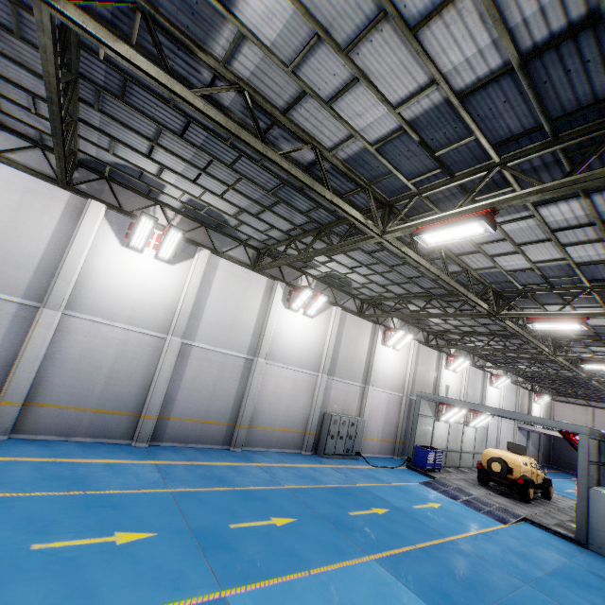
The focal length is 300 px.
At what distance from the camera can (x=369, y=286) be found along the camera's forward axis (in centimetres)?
1634

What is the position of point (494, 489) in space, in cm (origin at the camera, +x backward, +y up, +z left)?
(-1716, -1059, -1091)

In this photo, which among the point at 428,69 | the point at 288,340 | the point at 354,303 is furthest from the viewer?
the point at 354,303

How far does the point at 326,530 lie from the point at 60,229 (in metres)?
12.6

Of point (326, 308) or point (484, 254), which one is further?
point (326, 308)

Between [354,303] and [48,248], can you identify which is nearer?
[48,248]

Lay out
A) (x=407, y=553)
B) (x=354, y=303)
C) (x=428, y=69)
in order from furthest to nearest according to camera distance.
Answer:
(x=354, y=303) → (x=407, y=553) → (x=428, y=69)

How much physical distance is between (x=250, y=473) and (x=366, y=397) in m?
9.33

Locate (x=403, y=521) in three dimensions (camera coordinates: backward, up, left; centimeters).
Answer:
(-1017, -736, -339)

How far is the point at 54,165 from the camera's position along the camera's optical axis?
33.5 feet

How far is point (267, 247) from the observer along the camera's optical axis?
14.1 metres

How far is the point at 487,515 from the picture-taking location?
12828 mm

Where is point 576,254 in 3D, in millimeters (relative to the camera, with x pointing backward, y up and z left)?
(-9047, 1428, -8185)

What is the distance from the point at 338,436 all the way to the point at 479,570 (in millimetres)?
8643

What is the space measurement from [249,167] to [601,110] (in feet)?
24.5

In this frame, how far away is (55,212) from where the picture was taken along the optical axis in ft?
33.2

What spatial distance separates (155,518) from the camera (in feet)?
22.8

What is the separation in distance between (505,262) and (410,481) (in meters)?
11.6

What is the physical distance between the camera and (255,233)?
13000 millimetres

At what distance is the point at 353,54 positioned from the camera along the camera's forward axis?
5.05 metres

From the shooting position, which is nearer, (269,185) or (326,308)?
(269,185)

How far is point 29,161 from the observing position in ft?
32.3

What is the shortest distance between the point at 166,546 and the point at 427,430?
1716 centimetres
